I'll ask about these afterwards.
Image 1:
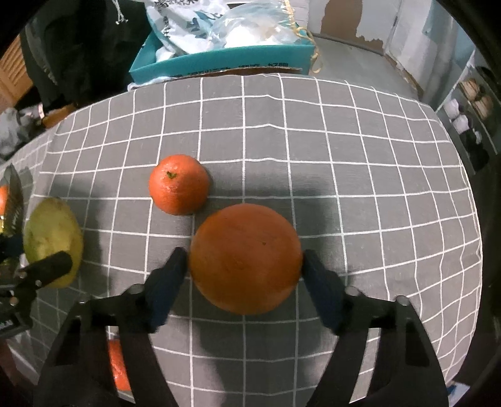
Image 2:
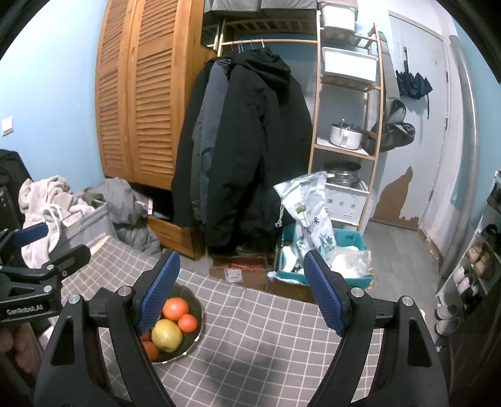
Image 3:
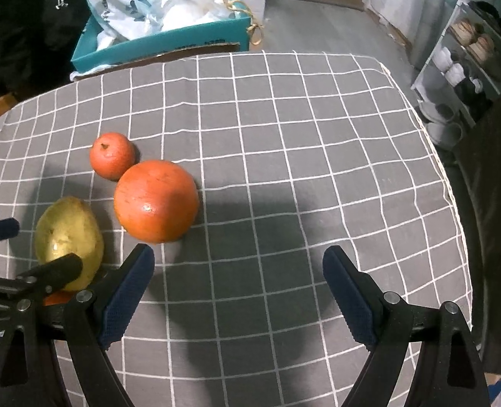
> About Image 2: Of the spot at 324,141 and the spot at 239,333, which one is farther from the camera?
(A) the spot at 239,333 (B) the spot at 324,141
(B) the spot at 324,141
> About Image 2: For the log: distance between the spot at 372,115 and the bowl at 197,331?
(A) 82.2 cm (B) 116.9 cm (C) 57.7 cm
(B) 116.9 cm
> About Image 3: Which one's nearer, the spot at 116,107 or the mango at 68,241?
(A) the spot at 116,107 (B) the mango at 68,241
(B) the mango at 68,241
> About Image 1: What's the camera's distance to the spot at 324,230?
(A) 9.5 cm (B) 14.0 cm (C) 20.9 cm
(B) 14.0 cm
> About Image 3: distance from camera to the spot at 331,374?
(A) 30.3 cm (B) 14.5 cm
(B) 14.5 cm
